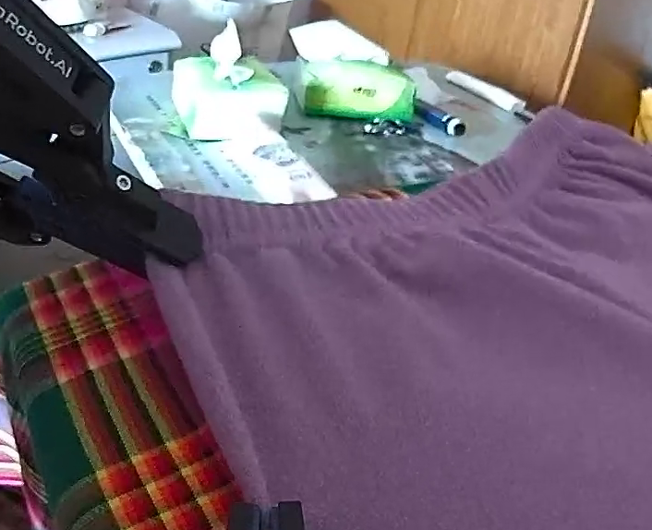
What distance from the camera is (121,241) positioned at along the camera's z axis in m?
0.18

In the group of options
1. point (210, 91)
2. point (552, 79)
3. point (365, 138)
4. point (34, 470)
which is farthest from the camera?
point (552, 79)

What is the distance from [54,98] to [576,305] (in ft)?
0.60

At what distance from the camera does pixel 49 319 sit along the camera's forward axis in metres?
0.18

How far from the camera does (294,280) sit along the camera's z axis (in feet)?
0.62

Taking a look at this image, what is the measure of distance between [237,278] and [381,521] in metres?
0.09

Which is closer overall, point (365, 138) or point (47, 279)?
point (47, 279)

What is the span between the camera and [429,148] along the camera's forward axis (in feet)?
2.07

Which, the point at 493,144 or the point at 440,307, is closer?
the point at 440,307

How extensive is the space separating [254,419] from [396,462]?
0.128ft

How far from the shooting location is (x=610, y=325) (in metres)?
0.19

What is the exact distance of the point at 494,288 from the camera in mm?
201

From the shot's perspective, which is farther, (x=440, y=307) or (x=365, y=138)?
(x=365, y=138)

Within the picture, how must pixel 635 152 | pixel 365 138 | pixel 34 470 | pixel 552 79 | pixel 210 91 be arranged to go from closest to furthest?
pixel 34 470
pixel 635 152
pixel 210 91
pixel 365 138
pixel 552 79

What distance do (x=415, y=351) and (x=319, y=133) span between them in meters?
0.48

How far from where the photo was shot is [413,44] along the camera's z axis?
1285 mm

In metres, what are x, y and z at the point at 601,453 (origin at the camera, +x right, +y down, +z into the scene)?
(0.082, 0.052, 0.147)

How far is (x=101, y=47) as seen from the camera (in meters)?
0.81

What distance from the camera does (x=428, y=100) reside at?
751 millimetres

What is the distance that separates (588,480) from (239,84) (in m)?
0.50

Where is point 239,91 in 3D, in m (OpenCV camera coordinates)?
(-0.082, -0.174, 0.546)

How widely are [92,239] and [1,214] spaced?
0.116 ft

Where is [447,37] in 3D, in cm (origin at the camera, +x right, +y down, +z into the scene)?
(27.6, -51.9, 119.9)
